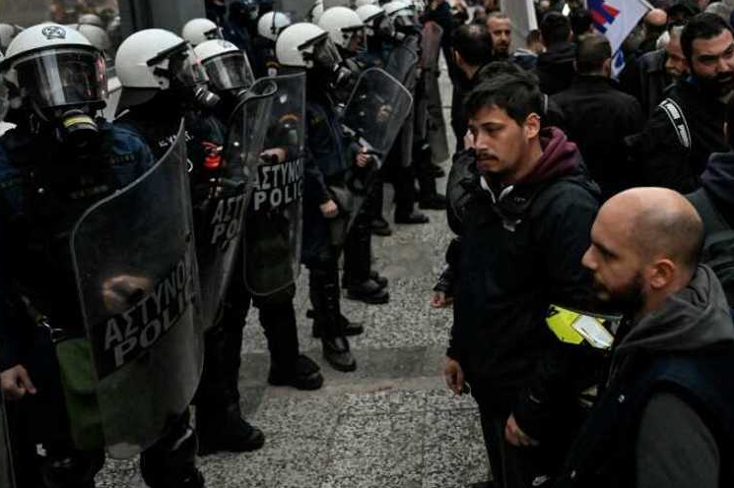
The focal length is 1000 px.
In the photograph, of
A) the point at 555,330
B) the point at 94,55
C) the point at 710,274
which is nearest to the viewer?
the point at 710,274

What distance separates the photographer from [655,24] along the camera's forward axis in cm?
810

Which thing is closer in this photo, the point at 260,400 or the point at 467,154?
the point at 467,154

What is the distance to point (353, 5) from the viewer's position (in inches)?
548

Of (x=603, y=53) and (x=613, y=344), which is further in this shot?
(x=603, y=53)

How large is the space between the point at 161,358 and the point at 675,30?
3971mm

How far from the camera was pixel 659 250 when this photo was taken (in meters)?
2.05

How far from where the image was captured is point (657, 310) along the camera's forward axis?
6.41ft

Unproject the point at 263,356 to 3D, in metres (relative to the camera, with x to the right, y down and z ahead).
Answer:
(-0.61, 0.67, 6.01)

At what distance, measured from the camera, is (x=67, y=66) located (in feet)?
10.5

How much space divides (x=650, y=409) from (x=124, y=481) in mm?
3204

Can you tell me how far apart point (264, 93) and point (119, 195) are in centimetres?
152

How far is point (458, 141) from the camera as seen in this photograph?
6.46 metres

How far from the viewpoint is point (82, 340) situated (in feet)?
10.4

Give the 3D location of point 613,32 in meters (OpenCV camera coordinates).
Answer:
(1.67, -1.43, 6.63)

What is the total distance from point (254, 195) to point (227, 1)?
921 centimetres

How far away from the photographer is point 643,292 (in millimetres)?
2089

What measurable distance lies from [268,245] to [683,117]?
1.97 metres

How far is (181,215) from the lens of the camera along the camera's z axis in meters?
3.18

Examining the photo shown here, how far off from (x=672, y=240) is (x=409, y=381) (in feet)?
11.4

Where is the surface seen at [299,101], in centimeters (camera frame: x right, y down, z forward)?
(-32, -68, 477)

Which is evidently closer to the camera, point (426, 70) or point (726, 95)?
point (726, 95)

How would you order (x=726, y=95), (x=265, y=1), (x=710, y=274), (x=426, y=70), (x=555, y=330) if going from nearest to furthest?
(x=710, y=274) → (x=555, y=330) → (x=726, y=95) → (x=426, y=70) → (x=265, y=1)
